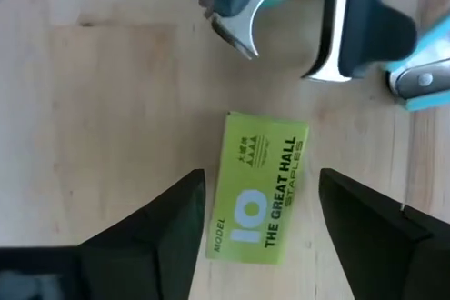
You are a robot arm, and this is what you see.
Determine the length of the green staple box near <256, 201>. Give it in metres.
About 0.052 m.
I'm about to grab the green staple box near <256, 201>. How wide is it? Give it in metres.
roughly 0.027 m
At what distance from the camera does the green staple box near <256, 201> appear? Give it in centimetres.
Looks like 10.2 cm.
